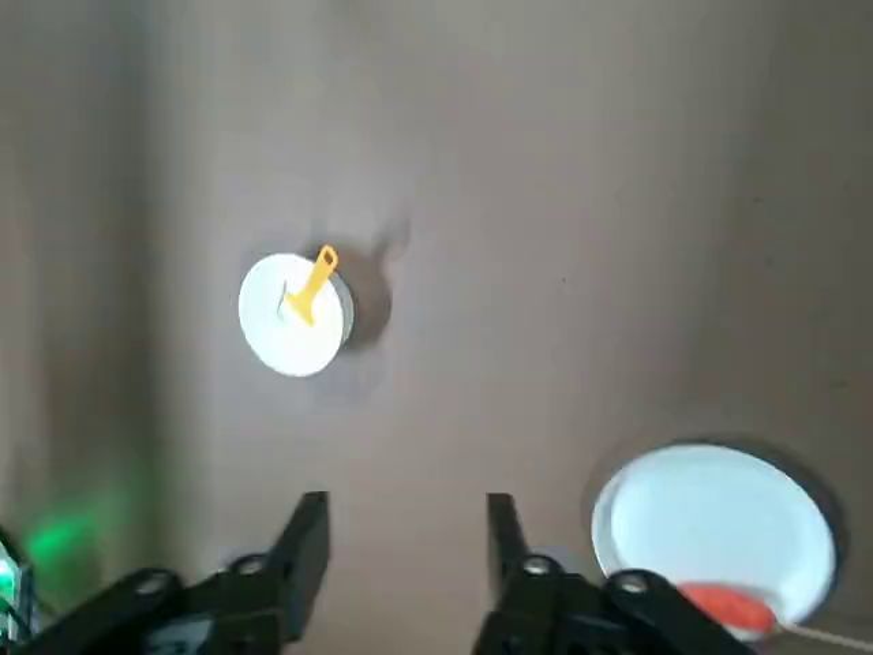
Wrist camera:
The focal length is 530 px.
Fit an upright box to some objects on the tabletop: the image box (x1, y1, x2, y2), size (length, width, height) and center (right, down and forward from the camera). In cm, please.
1. white round container: [239, 254, 355, 377], [11.9, 11.5, 4.1], [-13.7, -1.6, 53.3] cm

